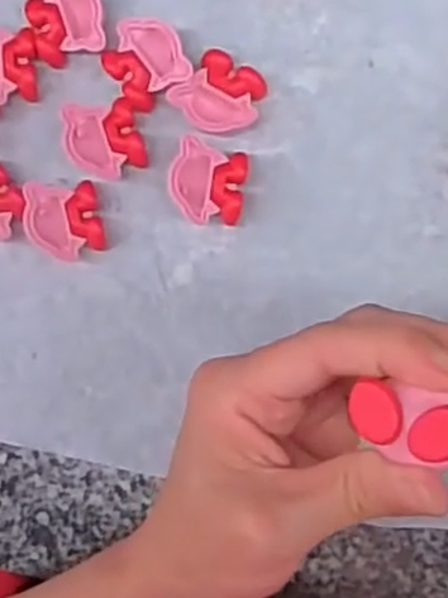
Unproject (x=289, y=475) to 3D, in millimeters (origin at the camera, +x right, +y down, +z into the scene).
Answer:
(19, 51, 239)

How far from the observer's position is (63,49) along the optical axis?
0.388 meters

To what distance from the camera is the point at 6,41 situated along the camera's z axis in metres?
0.390

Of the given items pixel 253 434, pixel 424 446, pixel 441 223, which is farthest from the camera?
pixel 441 223

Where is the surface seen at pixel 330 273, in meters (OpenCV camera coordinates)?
(0.048, -0.011, 0.387)

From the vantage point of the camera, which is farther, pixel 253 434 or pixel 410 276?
pixel 410 276

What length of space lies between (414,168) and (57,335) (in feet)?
0.587

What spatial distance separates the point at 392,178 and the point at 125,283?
0.129 m

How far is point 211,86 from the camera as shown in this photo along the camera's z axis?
1.256ft

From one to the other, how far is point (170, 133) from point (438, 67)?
0.400 feet

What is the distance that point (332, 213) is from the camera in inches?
15.23

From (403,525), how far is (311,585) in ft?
0.165

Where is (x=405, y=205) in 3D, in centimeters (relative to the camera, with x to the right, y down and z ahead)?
(8.0, -4.1, 38.4)

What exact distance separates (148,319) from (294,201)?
85mm

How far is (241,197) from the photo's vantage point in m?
0.380

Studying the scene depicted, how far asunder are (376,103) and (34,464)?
22.7 cm

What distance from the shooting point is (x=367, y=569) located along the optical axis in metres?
0.382

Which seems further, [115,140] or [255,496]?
[115,140]

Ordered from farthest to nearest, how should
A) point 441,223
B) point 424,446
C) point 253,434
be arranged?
point 441,223 → point 253,434 → point 424,446

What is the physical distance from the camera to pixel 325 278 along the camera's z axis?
1.271 feet

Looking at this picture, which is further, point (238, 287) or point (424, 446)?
point (238, 287)

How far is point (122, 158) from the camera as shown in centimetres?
38.7

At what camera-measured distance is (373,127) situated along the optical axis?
0.385 m
